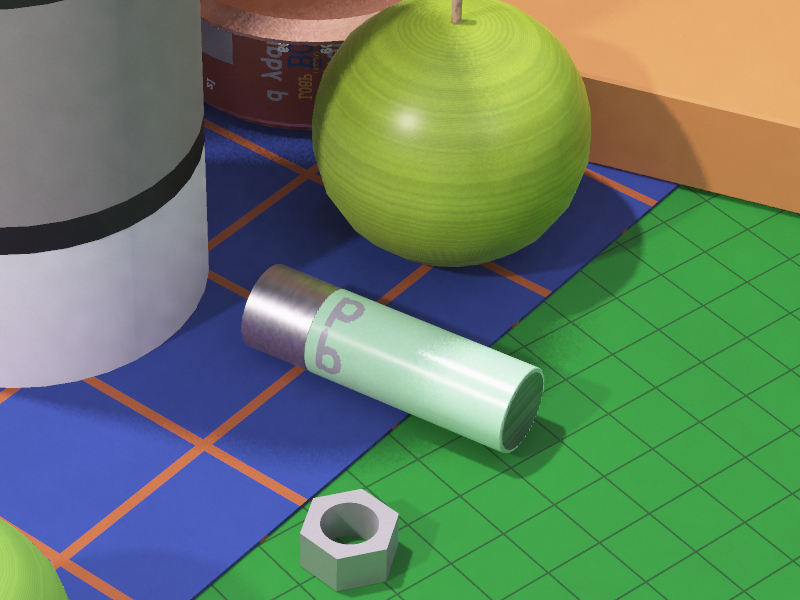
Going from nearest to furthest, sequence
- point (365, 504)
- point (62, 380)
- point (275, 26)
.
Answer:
point (365, 504) < point (62, 380) < point (275, 26)

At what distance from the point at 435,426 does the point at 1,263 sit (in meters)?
0.11

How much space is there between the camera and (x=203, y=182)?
0.61 m

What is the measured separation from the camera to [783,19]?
674 millimetres

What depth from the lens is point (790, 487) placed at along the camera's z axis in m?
0.58

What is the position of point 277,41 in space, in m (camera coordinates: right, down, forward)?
(-0.031, -0.066, 0.656)

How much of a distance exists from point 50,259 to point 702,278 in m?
0.17

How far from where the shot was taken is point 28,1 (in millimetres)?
531

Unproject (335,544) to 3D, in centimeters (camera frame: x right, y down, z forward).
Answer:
(-1.4, 5.2, 54.8)

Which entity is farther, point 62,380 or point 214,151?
point 214,151

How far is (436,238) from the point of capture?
0.61m

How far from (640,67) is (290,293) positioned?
12.1 centimetres

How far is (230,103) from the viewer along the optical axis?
0.67 meters

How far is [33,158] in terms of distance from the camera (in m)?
0.56

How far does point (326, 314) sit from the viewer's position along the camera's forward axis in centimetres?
58.9

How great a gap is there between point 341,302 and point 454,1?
0.08 m

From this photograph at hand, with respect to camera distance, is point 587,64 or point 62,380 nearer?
point 62,380
